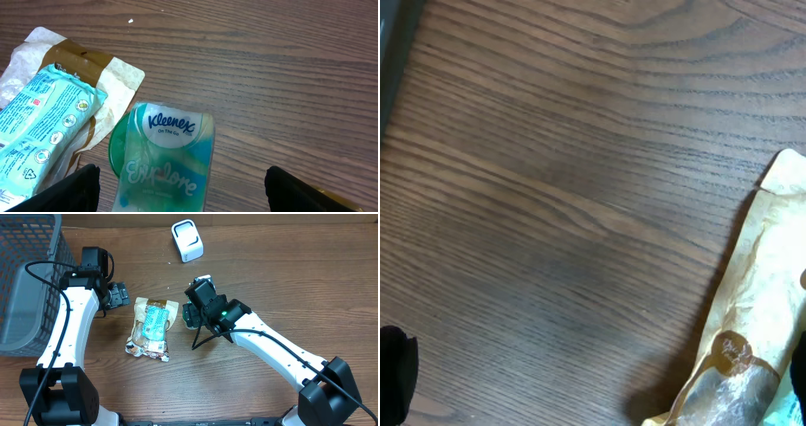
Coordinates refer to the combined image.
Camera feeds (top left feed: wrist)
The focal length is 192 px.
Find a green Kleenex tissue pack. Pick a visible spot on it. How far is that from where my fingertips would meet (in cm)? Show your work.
Where the fingertips would meet: pixel (186, 175), depth ≈ 9.5 cm
Green Kleenex tissue pack: pixel (162, 156), depth ≈ 11.1 cm
Forward = object depth - fingertip depth = 11.1 - 9.5 = 1.6 cm
Right of the fingertips ≈ -1.4 cm
Down from the fingertips ≈ -0.5 cm
Distance = sqrt(forward^2 + right^2 + down^2) = sqrt(1.6^2 + (-1.4)^2 + (-0.5)^2) = 2.2 cm
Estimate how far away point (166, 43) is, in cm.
23.7
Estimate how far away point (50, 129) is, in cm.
18.4
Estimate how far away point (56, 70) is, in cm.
20.8
